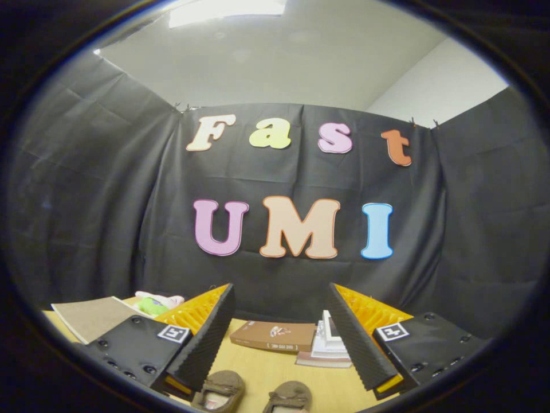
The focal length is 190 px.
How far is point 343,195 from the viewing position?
0.823m

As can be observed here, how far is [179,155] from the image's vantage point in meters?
1.084

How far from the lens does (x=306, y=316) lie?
719 millimetres

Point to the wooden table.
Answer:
[264, 370]

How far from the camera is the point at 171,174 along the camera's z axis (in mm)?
1028

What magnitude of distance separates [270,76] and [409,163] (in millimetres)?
1338

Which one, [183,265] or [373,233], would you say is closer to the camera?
[373,233]

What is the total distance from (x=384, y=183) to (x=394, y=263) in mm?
425

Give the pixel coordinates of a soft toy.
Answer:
[158,302]

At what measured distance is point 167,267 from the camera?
2.792 feet

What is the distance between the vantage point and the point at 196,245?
2.980 ft

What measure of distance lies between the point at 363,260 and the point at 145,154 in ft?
4.541

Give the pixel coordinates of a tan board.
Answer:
(90,316)

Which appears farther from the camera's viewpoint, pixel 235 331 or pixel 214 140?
pixel 214 140

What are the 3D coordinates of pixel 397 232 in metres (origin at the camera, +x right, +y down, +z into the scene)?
(0.544, 0.126, 0.701)

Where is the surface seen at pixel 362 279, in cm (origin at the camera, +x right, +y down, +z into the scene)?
(38.2, 36.5, 70.0)

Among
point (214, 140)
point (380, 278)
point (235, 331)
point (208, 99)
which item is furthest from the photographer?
point (208, 99)

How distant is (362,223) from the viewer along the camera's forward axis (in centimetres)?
76.6

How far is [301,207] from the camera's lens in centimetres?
85.5

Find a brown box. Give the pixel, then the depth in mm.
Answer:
(274, 335), 463 mm

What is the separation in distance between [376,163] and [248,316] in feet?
3.492
